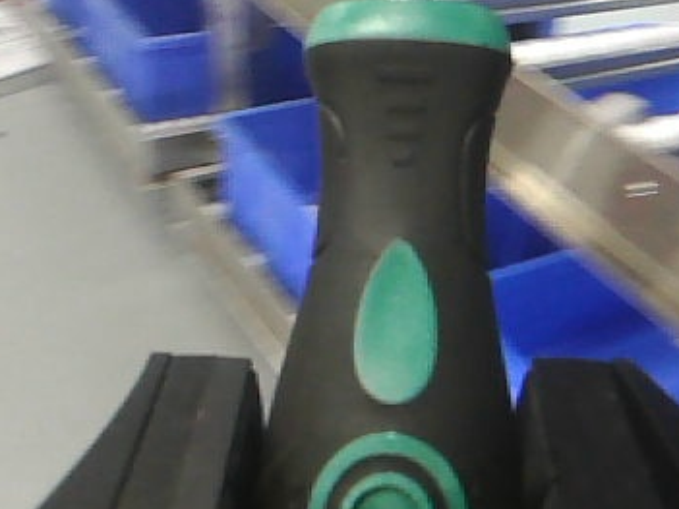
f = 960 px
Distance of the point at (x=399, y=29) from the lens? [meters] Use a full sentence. The distance between the lens and the point at (x=399, y=29) is 0.118 m.
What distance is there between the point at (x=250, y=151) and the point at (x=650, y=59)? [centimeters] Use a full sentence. The distance from the point at (x=250, y=151) to the point at (x=650, y=59) is 61.7 cm.
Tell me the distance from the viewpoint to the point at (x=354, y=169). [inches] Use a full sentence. From the viewpoint of this photo, the point at (x=354, y=169) is 4.7 in away.
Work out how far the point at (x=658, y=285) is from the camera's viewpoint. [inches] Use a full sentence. Measured from the camera, the point at (x=658, y=285) is 22.2 in away.
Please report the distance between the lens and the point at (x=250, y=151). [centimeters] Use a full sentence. The distance from the camera to the point at (x=250, y=151) is 126.9 cm.
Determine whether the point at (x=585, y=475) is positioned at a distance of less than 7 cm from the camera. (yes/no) no
